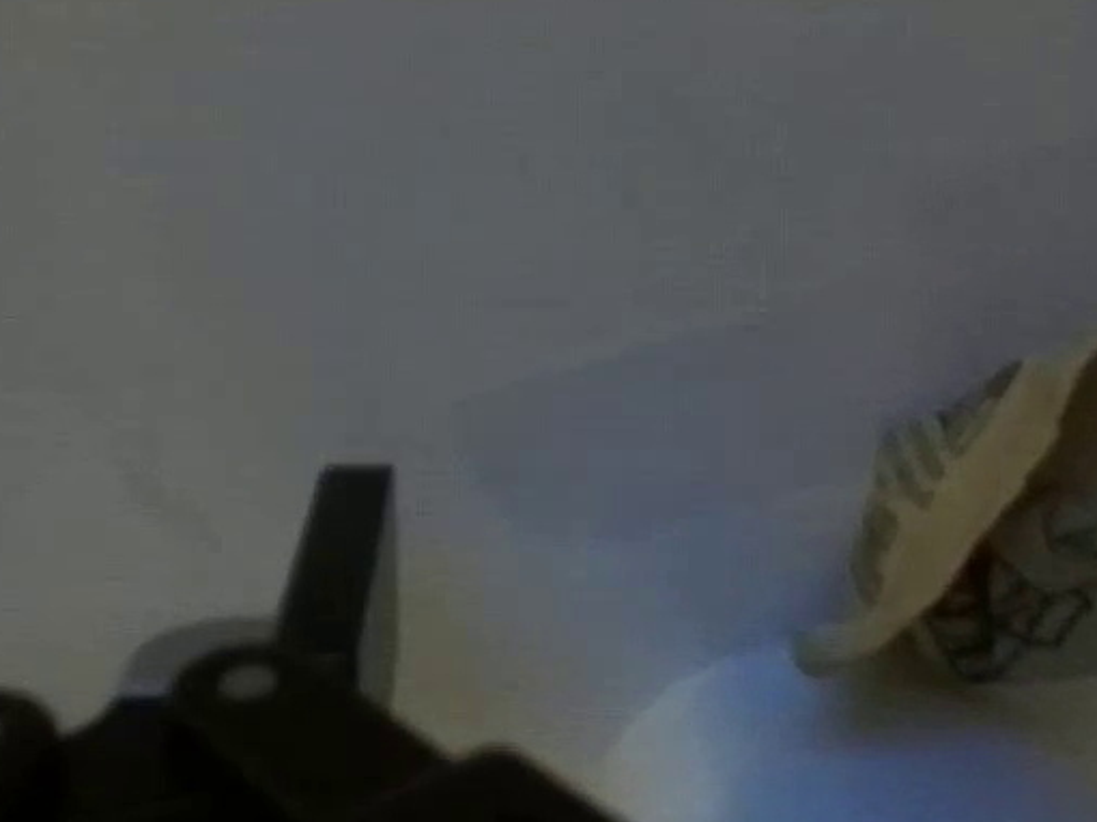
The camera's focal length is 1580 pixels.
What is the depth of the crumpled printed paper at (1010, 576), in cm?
15.6
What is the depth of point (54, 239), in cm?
15.0
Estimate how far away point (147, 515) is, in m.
0.17
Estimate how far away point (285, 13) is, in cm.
13.9
